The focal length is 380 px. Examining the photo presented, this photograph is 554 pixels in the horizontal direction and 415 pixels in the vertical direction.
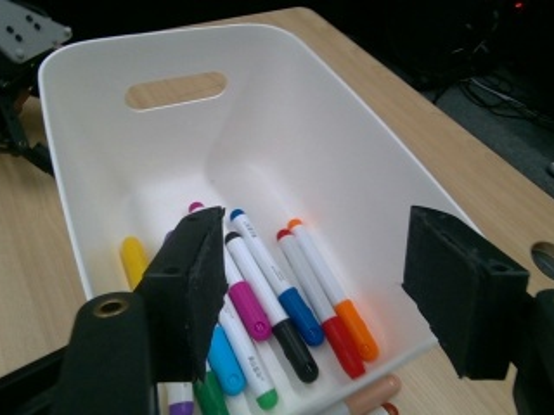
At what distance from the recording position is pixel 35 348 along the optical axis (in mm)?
267

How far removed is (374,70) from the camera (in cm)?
55.7

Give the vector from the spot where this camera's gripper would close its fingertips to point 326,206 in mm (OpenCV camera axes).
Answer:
(32, -7, 215)

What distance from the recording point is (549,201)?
43.1 cm

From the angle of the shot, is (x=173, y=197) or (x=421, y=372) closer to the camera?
(x=421, y=372)

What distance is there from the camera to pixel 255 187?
1.219 ft

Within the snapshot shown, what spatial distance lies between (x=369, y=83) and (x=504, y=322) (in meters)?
0.513

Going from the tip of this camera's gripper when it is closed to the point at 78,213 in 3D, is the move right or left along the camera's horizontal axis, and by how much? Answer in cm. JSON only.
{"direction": "left", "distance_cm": 11.2}

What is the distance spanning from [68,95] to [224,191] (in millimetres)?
156

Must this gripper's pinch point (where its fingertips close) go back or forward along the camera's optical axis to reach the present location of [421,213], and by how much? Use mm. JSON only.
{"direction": "back", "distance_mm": 20}

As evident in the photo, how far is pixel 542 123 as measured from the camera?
5.597ft

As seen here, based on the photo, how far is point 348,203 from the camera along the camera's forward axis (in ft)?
0.970

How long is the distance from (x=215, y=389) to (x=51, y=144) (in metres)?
0.179

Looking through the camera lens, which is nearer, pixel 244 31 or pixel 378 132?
pixel 378 132

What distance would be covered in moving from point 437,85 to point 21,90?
69.81 inches

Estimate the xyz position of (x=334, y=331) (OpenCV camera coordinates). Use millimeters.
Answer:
(43, 91, 276)

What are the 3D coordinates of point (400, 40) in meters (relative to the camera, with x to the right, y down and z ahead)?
(0.537, -0.724, 1.613)

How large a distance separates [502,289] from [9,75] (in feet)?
1.242

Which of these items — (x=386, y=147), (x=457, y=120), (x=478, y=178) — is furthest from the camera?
(x=457, y=120)

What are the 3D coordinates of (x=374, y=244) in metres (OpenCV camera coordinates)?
(0.073, 0.028, 0.281)

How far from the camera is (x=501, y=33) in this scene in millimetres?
1773

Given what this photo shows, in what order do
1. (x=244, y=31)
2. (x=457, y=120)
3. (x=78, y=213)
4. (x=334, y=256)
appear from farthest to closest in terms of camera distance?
1. (x=457, y=120)
2. (x=334, y=256)
3. (x=244, y=31)
4. (x=78, y=213)

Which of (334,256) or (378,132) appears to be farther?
(334,256)

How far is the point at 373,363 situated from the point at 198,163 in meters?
0.235

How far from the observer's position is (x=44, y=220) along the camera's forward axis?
1.082ft

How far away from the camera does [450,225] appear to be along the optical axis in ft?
0.284

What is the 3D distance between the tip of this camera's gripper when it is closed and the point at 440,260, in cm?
4.0
